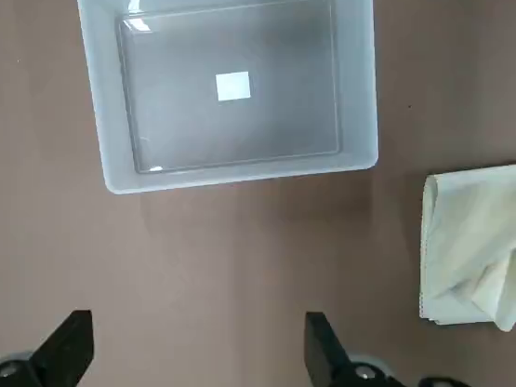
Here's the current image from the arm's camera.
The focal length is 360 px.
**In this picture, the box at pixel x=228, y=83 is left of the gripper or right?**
Right

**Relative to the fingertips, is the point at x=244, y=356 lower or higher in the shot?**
Lower

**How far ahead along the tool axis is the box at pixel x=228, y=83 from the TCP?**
37.8 centimeters

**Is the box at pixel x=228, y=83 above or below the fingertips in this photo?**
Above

